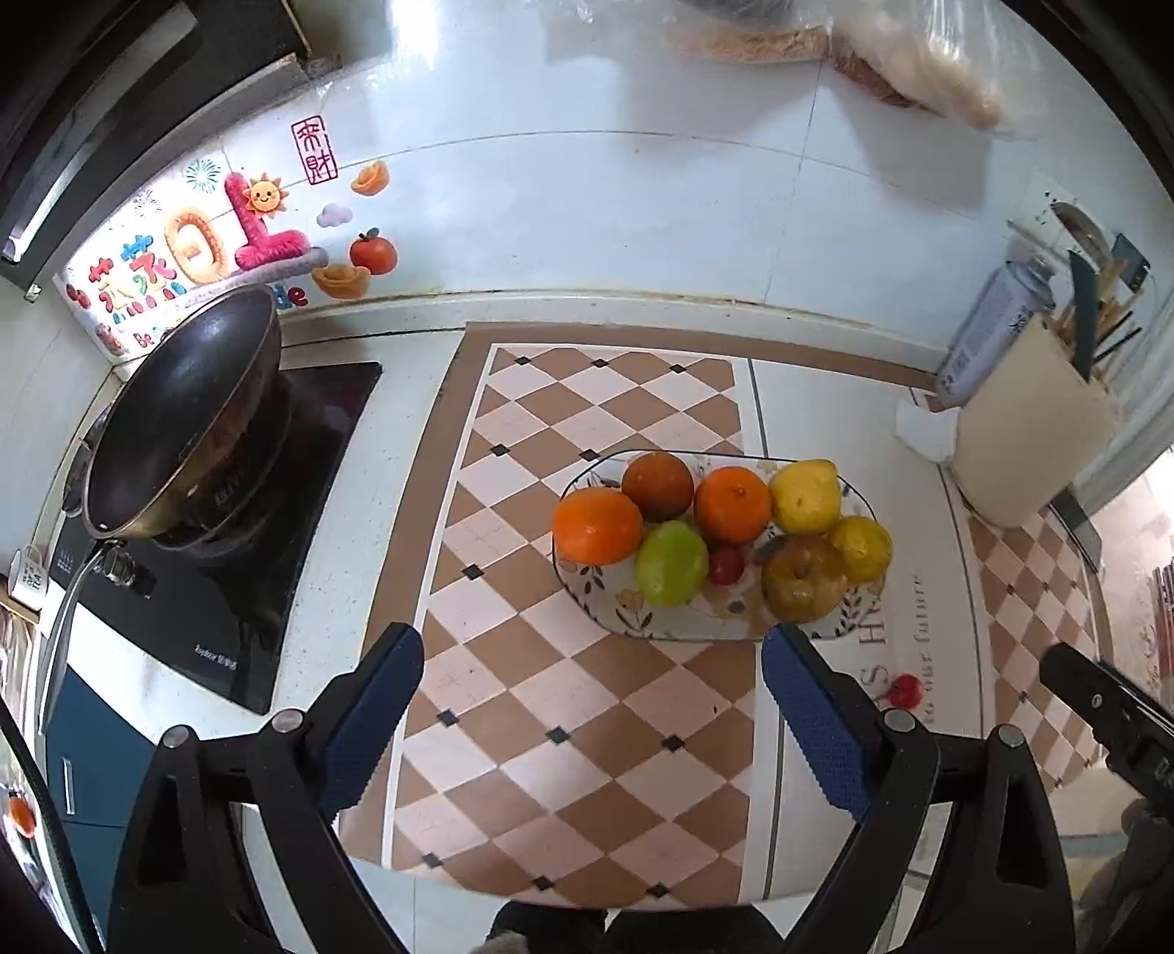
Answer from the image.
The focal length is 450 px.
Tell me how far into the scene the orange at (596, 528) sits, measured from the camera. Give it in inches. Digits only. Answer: 11.7
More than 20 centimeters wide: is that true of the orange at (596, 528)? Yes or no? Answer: No
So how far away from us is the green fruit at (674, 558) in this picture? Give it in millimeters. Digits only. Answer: 296
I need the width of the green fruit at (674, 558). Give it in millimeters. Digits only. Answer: 55
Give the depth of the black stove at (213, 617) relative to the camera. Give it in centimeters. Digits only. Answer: 31.9
